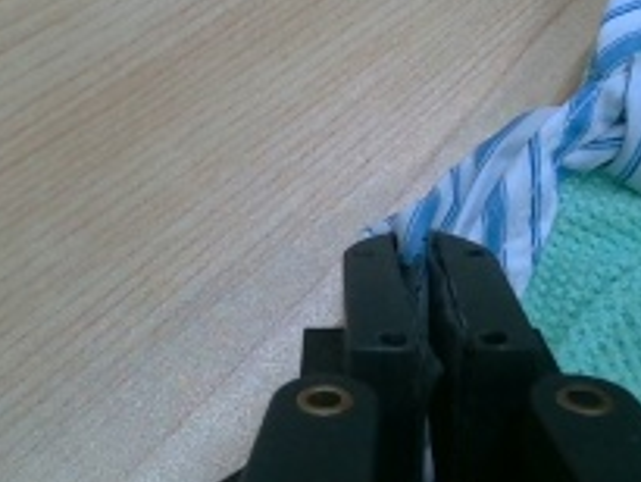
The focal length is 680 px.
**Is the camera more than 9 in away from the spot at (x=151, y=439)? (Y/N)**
N

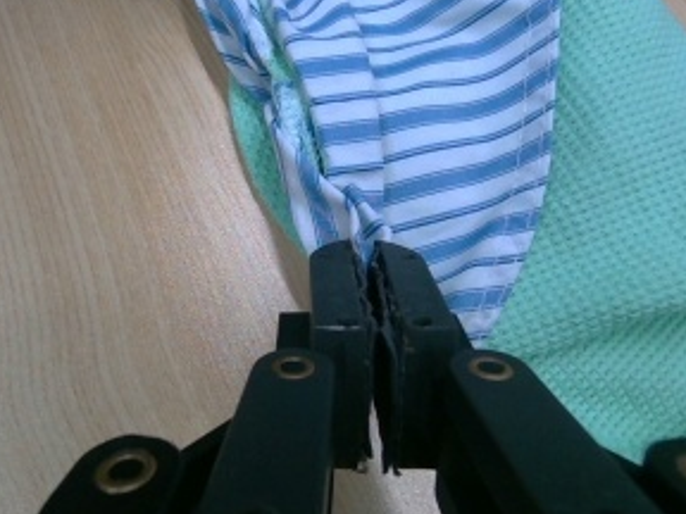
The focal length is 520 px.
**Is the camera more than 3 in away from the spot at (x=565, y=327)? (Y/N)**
Y

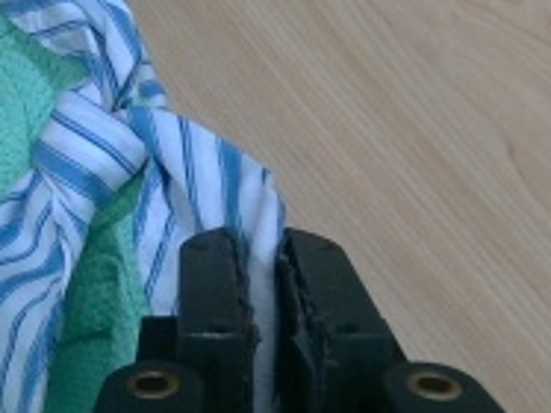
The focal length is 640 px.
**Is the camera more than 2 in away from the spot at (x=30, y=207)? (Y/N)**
Y

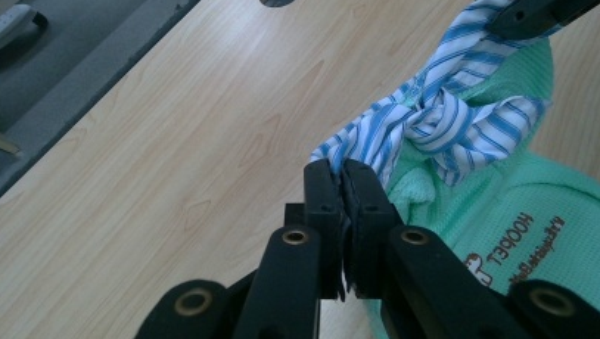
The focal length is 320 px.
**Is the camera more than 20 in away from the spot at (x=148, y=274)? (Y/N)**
N

